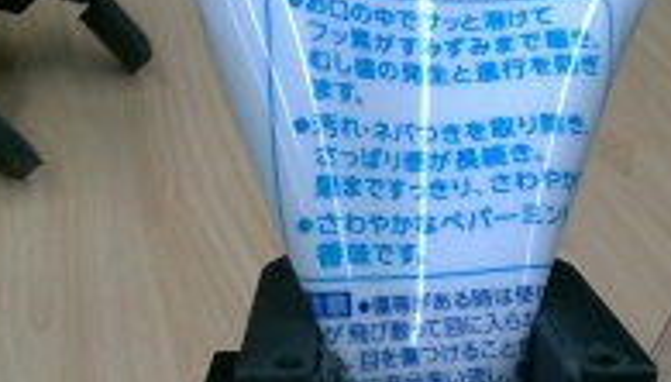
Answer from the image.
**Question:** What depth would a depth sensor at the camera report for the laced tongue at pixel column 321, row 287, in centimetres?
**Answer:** Not in the image

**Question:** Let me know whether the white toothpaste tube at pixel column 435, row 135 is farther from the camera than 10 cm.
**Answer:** No

